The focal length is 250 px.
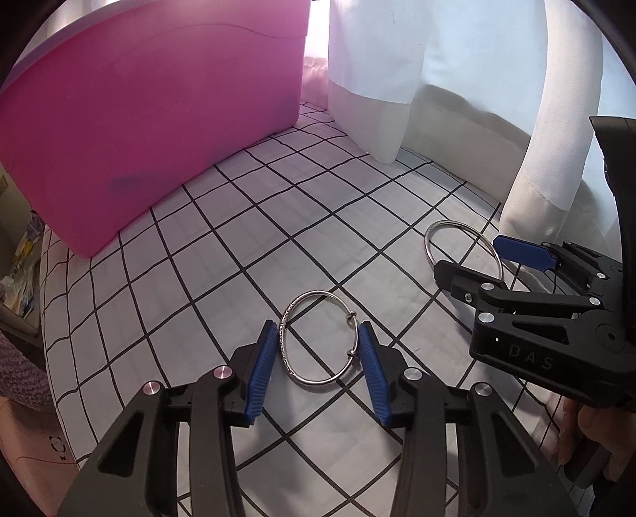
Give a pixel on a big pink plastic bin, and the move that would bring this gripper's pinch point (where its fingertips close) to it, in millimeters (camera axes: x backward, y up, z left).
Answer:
(159,119), offset (-4, 148, 123)

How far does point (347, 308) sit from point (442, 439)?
3.78 inches

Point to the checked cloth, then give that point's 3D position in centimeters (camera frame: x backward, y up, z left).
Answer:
(239, 247), at (-16.2, 1.3, 5.4)

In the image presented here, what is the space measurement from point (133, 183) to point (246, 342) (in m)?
0.161

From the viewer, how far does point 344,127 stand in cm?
25.6

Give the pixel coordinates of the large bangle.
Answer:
(433, 229)

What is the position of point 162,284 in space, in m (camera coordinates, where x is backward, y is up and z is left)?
(-0.143, -0.013, 0.107)

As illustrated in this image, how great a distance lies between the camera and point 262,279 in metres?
0.148

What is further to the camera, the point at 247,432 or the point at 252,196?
the point at 252,196

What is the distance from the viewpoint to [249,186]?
0.201 m

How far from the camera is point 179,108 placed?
14.2 centimetres

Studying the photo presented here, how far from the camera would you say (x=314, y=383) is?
113mm

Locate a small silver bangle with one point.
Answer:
(314, 294)

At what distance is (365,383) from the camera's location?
0.114 metres

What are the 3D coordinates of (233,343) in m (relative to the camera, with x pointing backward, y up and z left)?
(-0.124, -0.043, 0.046)

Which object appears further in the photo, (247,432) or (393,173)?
(393,173)

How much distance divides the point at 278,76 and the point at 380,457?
0.318m

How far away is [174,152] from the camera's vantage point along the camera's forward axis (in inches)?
6.63

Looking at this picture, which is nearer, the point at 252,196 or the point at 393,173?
the point at 252,196

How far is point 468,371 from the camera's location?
11.5 cm
